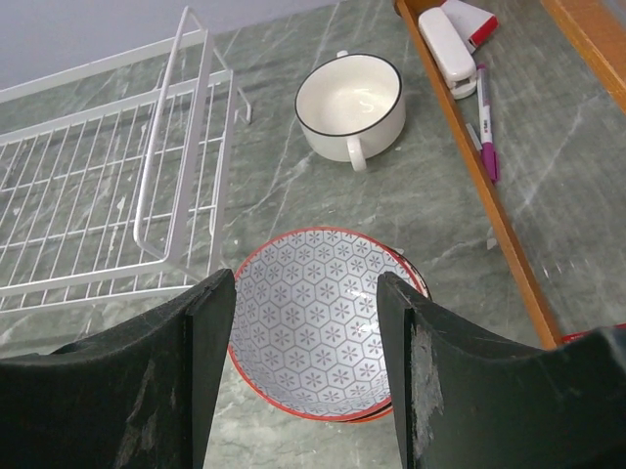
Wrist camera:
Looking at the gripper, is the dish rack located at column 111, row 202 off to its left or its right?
left
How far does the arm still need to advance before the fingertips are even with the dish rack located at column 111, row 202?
~0.245 metres
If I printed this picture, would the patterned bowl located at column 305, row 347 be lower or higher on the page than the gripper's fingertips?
lower
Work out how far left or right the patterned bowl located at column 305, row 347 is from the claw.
left by 0.006 metres
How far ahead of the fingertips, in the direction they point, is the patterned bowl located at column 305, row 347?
~0.011 metres
